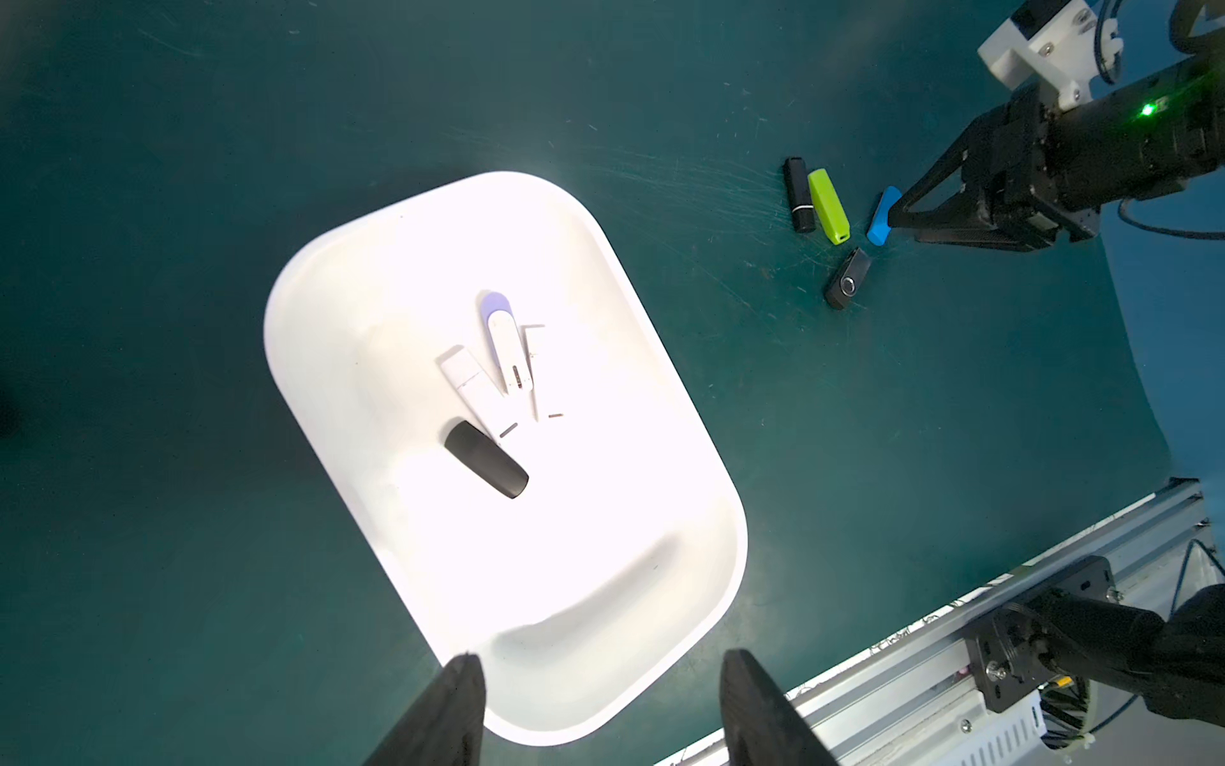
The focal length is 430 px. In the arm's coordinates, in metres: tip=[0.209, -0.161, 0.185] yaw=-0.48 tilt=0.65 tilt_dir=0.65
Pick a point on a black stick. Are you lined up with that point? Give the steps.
Black stick: pixel (485, 466)
Where the gripper would land if lowered vertically: (518, 523)
Offset right in the picture ≈ -0.020 m
Offset up in the picture ≈ 0.031 m
Picture right, in the arm's axes = (cos(yaw), sin(yaw)) = (cos(-0.48), sin(-0.48)) = (0.887, -0.462)
Picture up, in the arm's axes = (-sin(yaw), cos(yaw)) = (0.462, 0.887)
Move = offset right * picture right + offset up * picture up = -0.020 * (0.887, -0.462) + 0.031 * (0.462, 0.887) = (-0.003, 0.037) m
New position = tip + move = (0.209, -0.161) + (-0.003, 0.037) = (0.206, -0.124) m
Length of the move = sqrt((-0.003)^2 + 0.037^2) = 0.037 m
Lined up (within 0.02 m)? 0.037 >= 0.02, so no
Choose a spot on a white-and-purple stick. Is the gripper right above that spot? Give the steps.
White-and-purple stick: pixel (505, 341)
Where the gripper would land if lowered vertically: (518, 523)
Offset right in the picture ≈ -0.010 m
Offset up in the picture ≈ 0.103 m
Picture right, in the arm's axes = (cos(yaw), sin(yaw)) = (cos(-0.48), sin(-0.48)) = (0.887, -0.462)
Picture up, in the arm's axes = (-sin(yaw), cos(yaw)) = (0.462, 0.887)
Move = offset right * picture right + offset up * picture up = -0.010 * (0.887, -0.462) + 0.103 * (0.462, 0.887) = (0.039, 0.096) m
New position = tip + move = (0.209, -0.161) + (0.039, 0.096) = (0.248, -0.065) m
Length of the move = sqrt(0.039^2 + 0.096^2) = 0.104 m
Lined up (within 0.02 m)? 0.104 >= 0.02, so no
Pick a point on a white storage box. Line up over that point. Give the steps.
White storage box: pixel (596, 565)
Where the gripper would land if lowered vertically: (518, 523)
Offset right in the picture ≈ 0.049 m
Offset up in the picture ≈ -0.026 m
Picture right, in the arm's axes = (cos(yaw), sin(yaw)) = (cos(-0.48), sin(-0.48)) = (0.887, -0.462)
Picture up, in the arm's axes = (-sin(yaw), cos(yaw)) = (0.462, 0.887)
Move = offset right * picture right + offset up * picture up = 0.049 * (0.887, -0.462) + (-0.026) * (0.462, 0.887) = (0.031, -0.046) m
New position = tip + move = (0.209, -0.161) + (0.031, -0.046) = (0.240, -0.207) m
Length of the move = sqrt(0.031^2 + (-0.046)^2) = 0.055 m
Lined up already (within 0.02 m)? 0.055 >= 0.02, so no
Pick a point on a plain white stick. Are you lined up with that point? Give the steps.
Plain white stick: pixel (471, 385)
Where the gripper would land if lowered vertically: (518, 523)
Offset right in the picture ≈ -0.029 m
Offset up in the picture ≈ 0.076 m
Picture right, in the arm's axes = (cos(yaw), sin(yaw)) = (cos(-0.48), sin(-0.48)) = (0.887, -0.462)
Picture up, in the arm's axes = (-sin(yaw), cos(yaw)) = (0.462, 0.887)
Move = offset right * picture right + offset up * picture up = -0.029 * (0.887, -0.462) + 0.076 * (0.462, 0.887) = (0.009, 0.081) m
New position = tip + move = (0.209, -0.161) + (0.009, 0.081) = (0.218, -0.080) m
Length of the move = sqrt(0.009^2 + 0.081^2) = 0.081 m
Lined up (within 0.02 m)? 0.081 >= 0.02, so no
